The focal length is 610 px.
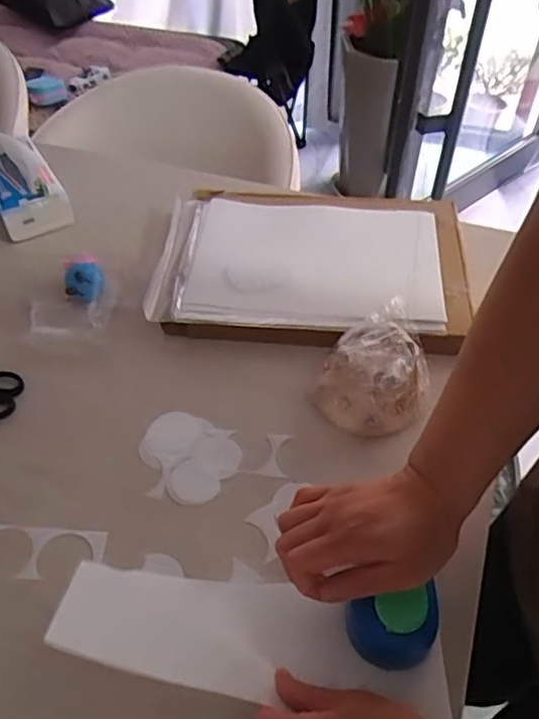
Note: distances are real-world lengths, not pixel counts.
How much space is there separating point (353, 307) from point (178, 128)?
0.495 metres

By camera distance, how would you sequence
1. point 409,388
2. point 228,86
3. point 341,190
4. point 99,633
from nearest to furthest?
1. point 99,633
2. point 409,388
3. point 228,86
4. point 341,190

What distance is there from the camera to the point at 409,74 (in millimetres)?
1552

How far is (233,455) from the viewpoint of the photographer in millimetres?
589

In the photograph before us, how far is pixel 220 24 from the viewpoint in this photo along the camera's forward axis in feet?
7.453

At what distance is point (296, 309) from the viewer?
68.9cm

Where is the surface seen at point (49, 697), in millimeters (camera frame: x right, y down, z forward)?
(-167, 256, 441)

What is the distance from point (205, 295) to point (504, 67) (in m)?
1.968

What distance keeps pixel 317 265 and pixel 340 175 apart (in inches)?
54.94

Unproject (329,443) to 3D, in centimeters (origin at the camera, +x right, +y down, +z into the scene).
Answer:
(5.9, 8.3, 59.8)

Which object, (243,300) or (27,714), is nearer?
(27,714)

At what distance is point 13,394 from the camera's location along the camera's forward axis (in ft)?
2.071

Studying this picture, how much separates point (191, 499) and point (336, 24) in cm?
179.7

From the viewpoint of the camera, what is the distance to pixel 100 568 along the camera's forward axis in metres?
0.489

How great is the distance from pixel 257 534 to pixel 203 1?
2145mm

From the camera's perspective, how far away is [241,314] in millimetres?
676

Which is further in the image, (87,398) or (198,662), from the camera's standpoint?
(87,398)

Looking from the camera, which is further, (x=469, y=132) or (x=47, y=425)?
(x=469, y=132)

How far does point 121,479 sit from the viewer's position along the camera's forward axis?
569 millimetres

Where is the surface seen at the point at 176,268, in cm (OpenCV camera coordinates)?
(-11.0, -10.6, 72.6)

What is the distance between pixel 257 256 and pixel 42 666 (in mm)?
500

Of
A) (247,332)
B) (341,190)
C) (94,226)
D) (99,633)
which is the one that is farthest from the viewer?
(341,190)

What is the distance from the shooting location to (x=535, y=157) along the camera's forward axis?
199.4cm
